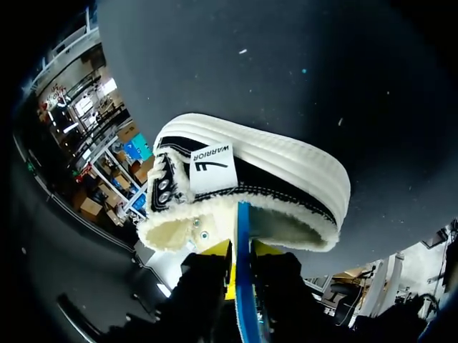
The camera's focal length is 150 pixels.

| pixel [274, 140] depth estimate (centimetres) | 10.3 |
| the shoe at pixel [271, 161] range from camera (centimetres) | 9.3 |
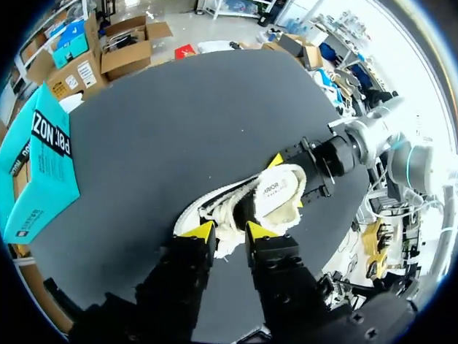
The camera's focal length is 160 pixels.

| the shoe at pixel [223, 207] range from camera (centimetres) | 20.1 |
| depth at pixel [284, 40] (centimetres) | 85.6 |
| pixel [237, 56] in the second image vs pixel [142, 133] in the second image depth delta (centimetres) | 12.8 |
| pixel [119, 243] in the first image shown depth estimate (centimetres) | 309.4 |
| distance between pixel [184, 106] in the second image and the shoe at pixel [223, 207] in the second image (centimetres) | 22.7 |
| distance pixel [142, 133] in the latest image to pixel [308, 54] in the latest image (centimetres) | 129.4 |
